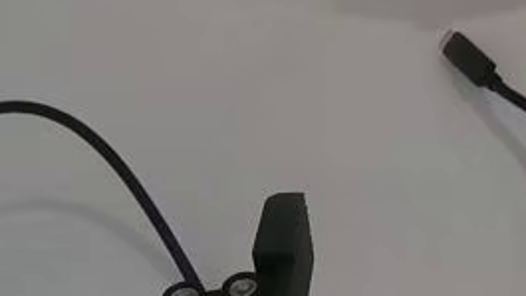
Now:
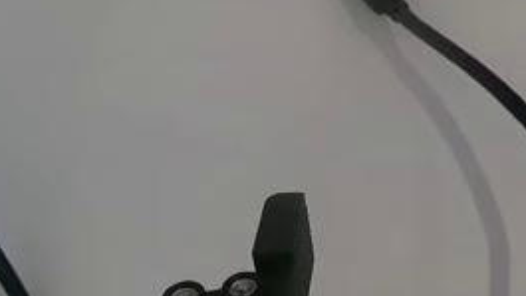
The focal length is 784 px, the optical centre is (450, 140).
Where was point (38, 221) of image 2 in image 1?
[220, 246]
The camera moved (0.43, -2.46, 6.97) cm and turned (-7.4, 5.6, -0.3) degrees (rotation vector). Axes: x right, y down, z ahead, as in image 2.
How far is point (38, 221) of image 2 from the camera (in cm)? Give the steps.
In image 1: (220, 246)
Lens distortion: small
With the camera's turn undone = (220, 246) rotated by (7.4, -5.6, 0.3) degrees = (136, 144)
Shift in x = 136 − 38 = 98 px
Pixels from centre = 136 − 450 = -314 px
Depth = (focal length × move right − pixels from centre × move ahead) ÷ shift = (784 × 0.43 − (-314) × 6.97) ÷ 98 = (337.12 − (-2188.58)) ÷ 98 = 2525.7 ÷ 98 = 25.8 cm
